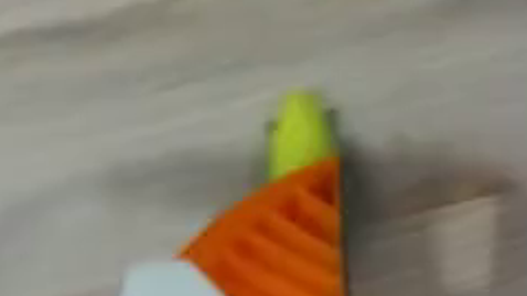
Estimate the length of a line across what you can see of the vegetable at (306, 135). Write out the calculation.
Physical size ≈ 3.5 cm
Endpoints: (267, 135), (336, 135)
Size in the image = 336 - 267 = 69 px
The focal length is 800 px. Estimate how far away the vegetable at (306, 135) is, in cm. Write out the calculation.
Depth = focal length · physical size / size in the image = 800 · 3.5 / 69 = 40.6 cm
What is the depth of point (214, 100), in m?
0.424
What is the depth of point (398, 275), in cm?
41.6
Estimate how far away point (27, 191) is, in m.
0.409
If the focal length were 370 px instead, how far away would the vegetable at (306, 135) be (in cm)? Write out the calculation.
Depth = focal length · physical size / size in the image = 370 · 3.5 / 69 = 18.8 cm
